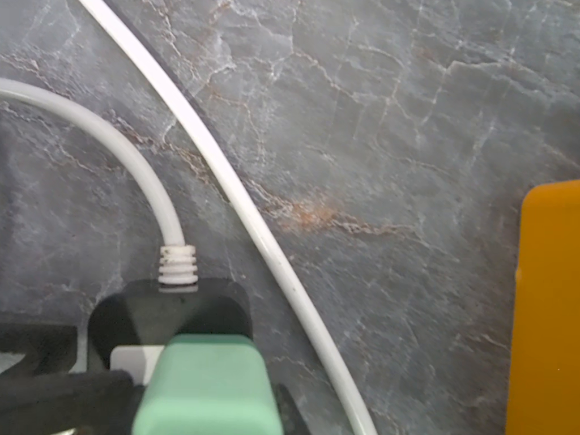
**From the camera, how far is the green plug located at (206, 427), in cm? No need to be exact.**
6 cm

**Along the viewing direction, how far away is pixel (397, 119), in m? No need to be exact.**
0.15 m

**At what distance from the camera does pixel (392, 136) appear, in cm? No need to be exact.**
15 cm

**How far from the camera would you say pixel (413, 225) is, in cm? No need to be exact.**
15 cm

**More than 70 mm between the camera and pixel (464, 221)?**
Yes

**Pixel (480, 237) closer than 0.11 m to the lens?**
No

